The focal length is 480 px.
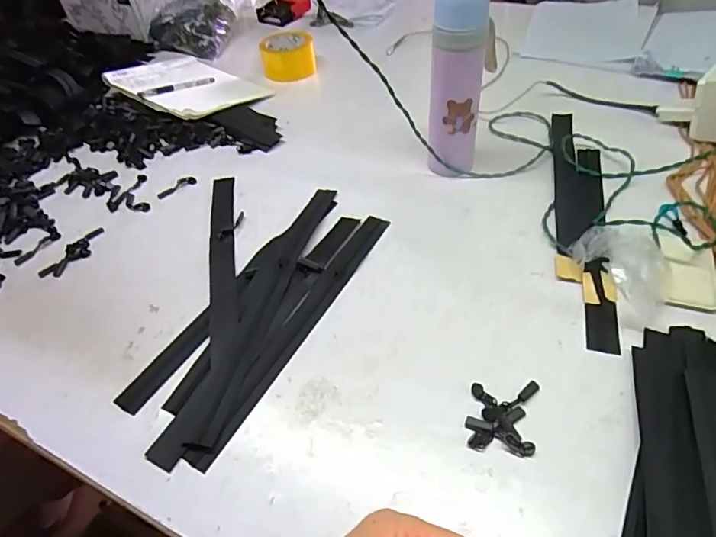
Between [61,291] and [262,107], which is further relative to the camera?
[262,107]

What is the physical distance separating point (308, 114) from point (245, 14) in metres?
0.502

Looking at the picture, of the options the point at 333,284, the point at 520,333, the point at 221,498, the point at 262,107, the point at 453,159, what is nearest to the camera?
the point at 221,498

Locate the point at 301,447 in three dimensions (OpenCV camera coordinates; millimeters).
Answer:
(-50, 158, 422)

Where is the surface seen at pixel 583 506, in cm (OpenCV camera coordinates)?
(17.6, 18.6, 37.4)

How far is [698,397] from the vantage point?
409 mm

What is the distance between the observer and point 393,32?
1004 millimetres

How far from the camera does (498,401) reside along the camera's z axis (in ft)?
1.419

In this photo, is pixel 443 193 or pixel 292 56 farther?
pixel 292 56

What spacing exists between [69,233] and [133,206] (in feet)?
0.290

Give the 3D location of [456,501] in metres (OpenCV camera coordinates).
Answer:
(0.079, 0.187, 0.385)

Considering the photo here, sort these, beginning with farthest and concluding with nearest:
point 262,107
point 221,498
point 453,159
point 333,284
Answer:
point 262,107 > point 453,159 > point 333,284 > point 221,498

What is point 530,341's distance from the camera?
1.562 feet

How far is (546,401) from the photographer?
17.06 inches

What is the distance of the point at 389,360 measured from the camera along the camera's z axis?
475 millimetres

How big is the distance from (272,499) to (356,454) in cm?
7.8

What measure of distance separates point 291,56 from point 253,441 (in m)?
0.719

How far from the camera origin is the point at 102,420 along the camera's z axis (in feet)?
1.477

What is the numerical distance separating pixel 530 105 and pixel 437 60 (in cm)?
26.2

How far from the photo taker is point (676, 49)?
830mm

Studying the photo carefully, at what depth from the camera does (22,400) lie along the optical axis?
477 millimetres

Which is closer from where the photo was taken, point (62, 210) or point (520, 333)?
point (520, 333)

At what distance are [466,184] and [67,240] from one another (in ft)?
1.757
